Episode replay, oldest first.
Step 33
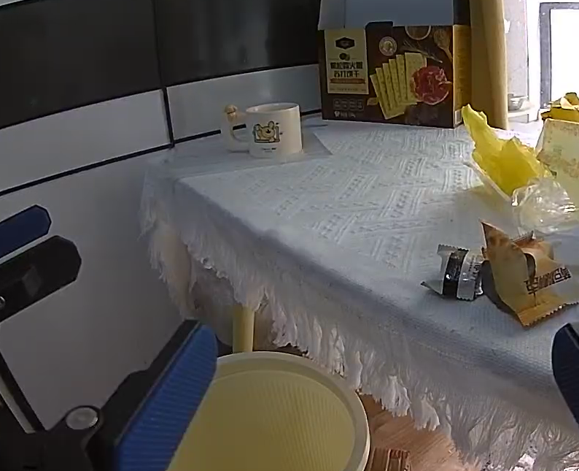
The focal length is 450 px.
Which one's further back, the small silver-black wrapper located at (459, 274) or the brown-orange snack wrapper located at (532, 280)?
the small silver-black wrapper
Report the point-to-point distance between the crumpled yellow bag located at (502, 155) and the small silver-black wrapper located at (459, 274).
~20.4 cm
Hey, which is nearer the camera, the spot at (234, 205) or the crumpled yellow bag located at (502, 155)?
the crumpled yellow bag located at (502, 155)
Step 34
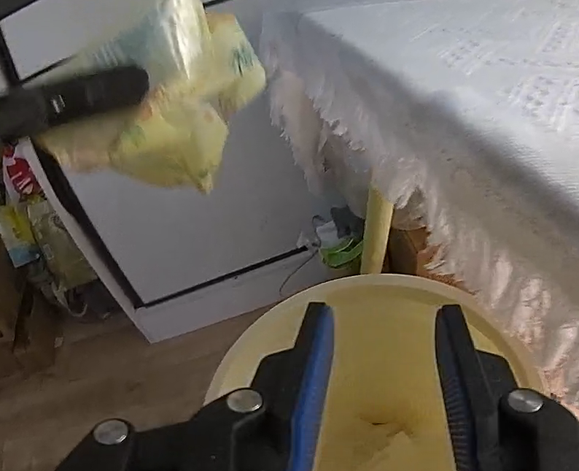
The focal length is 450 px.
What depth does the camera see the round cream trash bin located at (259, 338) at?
~33.5 cm
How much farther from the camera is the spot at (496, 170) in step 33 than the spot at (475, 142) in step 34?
22.8 cm
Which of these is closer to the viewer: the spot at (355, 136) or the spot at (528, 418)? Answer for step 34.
the spot at (528, 418)
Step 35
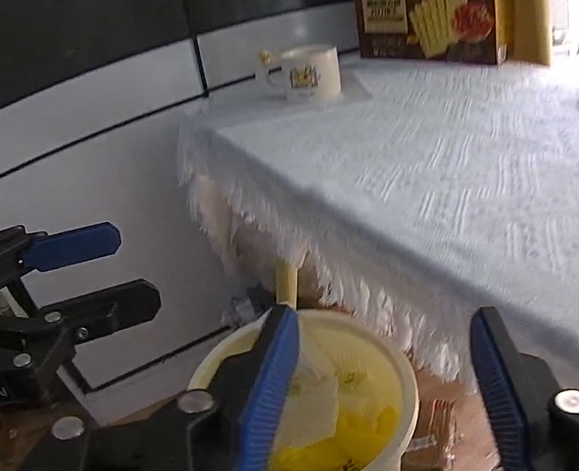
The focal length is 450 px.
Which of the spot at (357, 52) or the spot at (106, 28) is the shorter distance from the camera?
the spot at (106, 28)
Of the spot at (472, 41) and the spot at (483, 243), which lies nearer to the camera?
the spot at (483, 243)
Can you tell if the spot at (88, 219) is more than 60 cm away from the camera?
yes
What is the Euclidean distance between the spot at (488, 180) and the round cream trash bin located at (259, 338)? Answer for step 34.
~20.4 cm
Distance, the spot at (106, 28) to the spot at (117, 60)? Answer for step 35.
~7.3 cm
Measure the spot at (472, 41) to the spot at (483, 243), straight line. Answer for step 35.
~62.3 cm
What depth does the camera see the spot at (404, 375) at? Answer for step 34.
~35.5 cm
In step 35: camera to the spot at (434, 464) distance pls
~53.6 cm
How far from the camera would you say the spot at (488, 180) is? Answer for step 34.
~22.1 cm
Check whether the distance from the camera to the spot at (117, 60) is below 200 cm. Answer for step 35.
yes
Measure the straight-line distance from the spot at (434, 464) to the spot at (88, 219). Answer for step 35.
~82.3 cm
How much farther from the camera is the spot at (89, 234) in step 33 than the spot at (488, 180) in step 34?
71.0 cm
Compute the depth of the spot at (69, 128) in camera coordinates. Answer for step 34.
~16.2 cm
